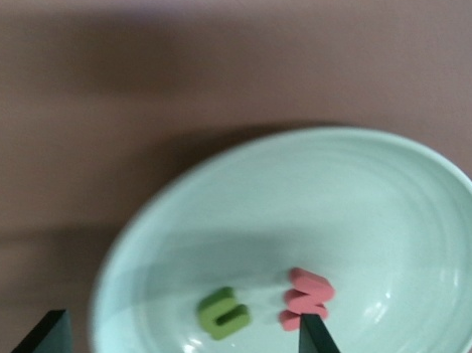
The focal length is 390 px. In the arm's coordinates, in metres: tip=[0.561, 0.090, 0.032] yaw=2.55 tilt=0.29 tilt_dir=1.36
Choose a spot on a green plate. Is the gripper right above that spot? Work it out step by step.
Green plate: at (413, 198)
Going straight down, the gripper lands at: (184, 279)
Gap right in the picture: about 0.109 m
Gap up in the picture: about 0.038 m
Picture right, in the arm's axes = (cos(yaw), sin(yaw)) = (cos(2.55), sin(2.55)) = (-0.830, 0.558)
Picture up, in the arm's axes = (-sin(yaw), cos(yaw)) = (-0.558, -0.830)
Move = gap right * picture right + gap up * picture up = 0.109 * (-0.830, 0.558) + 0.038 * (-0.558, -0.830) = (-0.112, 0.029) m
Target = tip + move = (0.561, 0.090) + (-0.112, 0.029) = (0.449, 0.119) m
Distance to move = sqrt((-0.112)^2 + 0.029^2) = 0.116 m
Lined up (within 0.02 m)? 0.116 >= 0.02, so no
